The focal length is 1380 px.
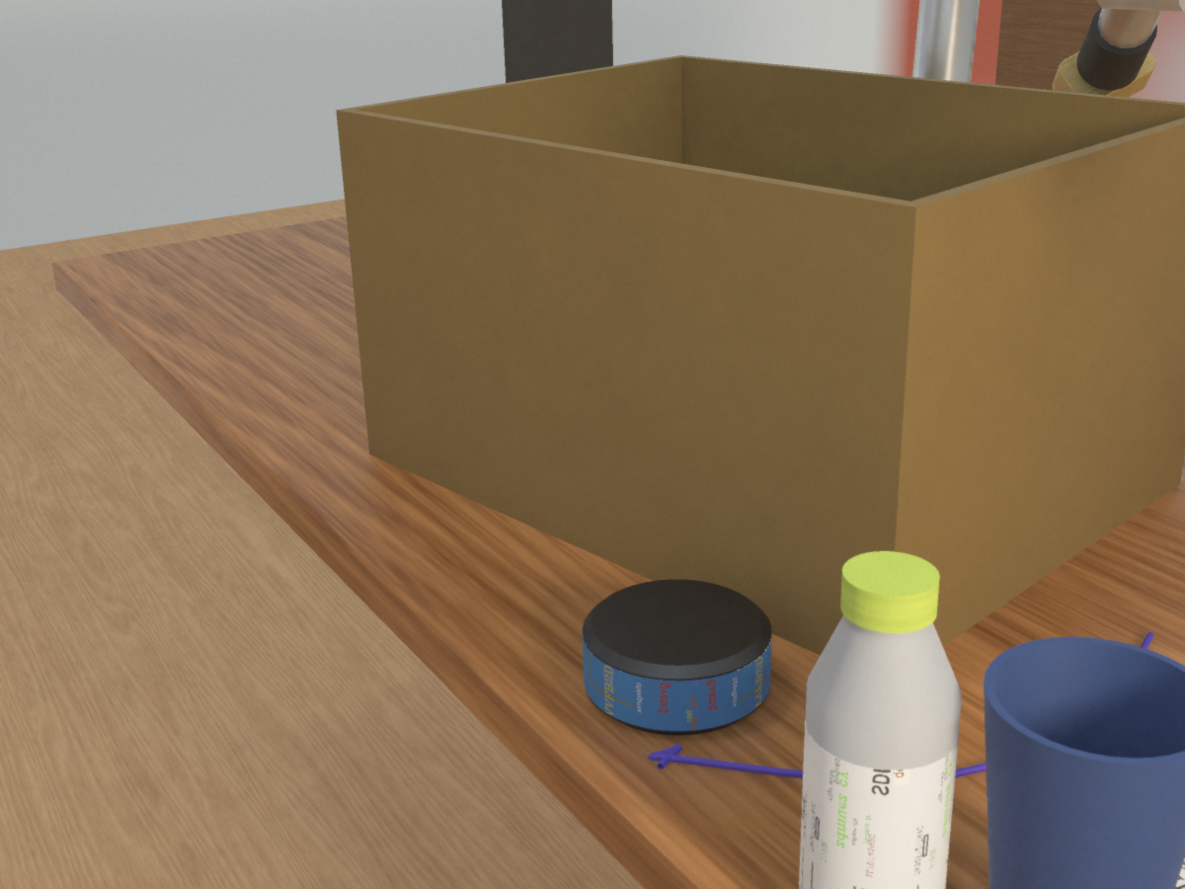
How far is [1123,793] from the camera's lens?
0.40 metres

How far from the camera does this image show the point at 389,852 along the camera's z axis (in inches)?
68.95

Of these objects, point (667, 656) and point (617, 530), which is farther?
point (617, 530)

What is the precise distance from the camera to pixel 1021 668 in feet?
1.50

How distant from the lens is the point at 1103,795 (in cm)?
40.4

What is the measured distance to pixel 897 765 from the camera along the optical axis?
433 millimetres

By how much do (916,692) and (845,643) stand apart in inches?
1.03

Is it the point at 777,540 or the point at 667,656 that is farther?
the point at 777,540

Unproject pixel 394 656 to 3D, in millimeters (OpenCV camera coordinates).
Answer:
(-314, 336, 2191)

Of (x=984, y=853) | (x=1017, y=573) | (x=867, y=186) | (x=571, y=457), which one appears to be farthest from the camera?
(x=867, y=186)

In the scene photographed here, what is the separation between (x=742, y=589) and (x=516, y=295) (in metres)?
0.20

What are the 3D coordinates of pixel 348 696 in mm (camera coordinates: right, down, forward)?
(-369, 381, 2087)

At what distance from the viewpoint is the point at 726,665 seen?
58.8 centimetres

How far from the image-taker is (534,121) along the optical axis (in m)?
0.91

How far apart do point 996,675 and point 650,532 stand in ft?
0.96

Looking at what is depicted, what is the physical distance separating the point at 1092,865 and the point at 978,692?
20.6 cm

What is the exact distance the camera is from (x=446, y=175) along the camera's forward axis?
75.5 centimetres
